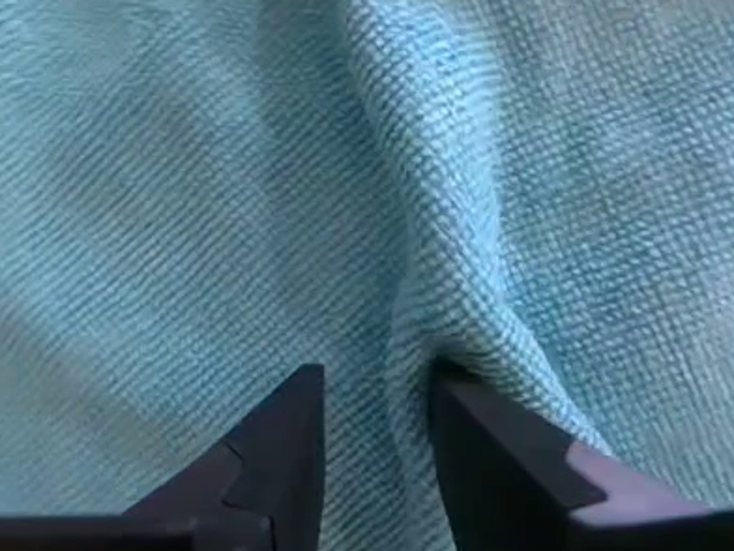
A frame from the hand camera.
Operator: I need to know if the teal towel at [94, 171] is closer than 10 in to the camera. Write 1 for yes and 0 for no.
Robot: 1
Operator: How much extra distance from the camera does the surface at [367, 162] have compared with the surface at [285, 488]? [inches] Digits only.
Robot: 2
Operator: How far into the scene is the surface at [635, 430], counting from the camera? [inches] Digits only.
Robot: 4
